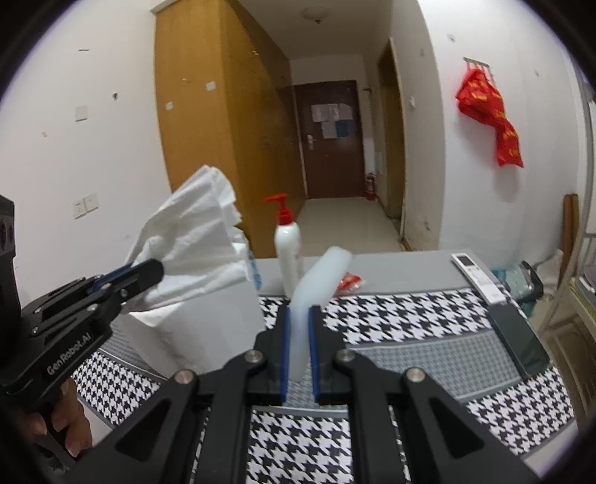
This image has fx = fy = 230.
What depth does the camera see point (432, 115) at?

Roughly 103.8 centimetres.

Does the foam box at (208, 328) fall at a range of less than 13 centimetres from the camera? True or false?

False.

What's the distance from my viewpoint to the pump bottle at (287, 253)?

Roughly 39.6 centimetres from the viewpoint.

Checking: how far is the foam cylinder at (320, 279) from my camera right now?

Looks like 13.5 centimetres.

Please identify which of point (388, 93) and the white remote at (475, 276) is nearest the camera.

The white remote at (475, 276) is nearer the lens.

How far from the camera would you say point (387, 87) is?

Looks like 196.1 centimetres.

